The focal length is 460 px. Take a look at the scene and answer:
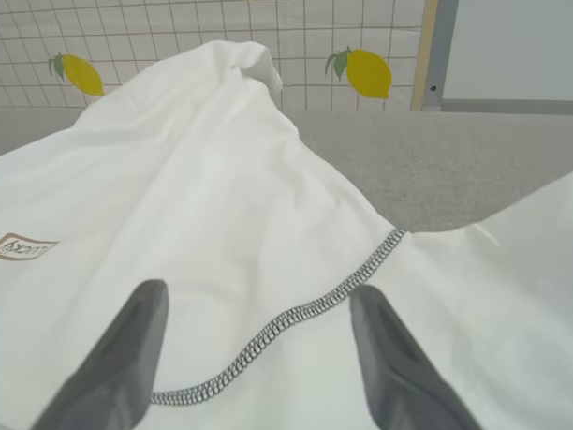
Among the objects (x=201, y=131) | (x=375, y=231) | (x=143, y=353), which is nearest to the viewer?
(x=143, y=353)

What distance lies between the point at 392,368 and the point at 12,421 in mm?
154

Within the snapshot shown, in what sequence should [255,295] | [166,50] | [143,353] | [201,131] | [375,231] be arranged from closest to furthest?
[143,353] → [255,295] → [375,231] → [201,131] → [166,50]

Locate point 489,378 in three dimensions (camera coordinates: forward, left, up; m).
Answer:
(0.188, -0.081, -0.065)

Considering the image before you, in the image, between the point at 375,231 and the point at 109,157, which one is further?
the point at 109,157

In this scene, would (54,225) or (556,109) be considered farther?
(556,109)

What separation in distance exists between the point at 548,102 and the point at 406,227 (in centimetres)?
92.1

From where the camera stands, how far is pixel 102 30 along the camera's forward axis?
888 millimetres

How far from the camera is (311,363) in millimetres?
190

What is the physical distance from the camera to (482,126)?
1.190ft

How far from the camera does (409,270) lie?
0.23 m

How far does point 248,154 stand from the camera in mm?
307

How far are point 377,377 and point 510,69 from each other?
41.49 inches

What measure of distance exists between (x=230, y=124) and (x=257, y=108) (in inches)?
0.94

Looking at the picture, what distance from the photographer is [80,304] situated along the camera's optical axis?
0.21 m

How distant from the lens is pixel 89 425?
0.214ft

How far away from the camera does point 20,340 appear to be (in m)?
0.20

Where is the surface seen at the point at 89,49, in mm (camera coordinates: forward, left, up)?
(916, 391, 330)

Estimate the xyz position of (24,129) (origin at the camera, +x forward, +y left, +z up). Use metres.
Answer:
(0.394, 0.229, 0.075)

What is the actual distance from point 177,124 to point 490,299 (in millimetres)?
244

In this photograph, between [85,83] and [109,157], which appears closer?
[109,157]

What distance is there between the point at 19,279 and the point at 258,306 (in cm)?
13.1

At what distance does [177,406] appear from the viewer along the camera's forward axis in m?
0.18
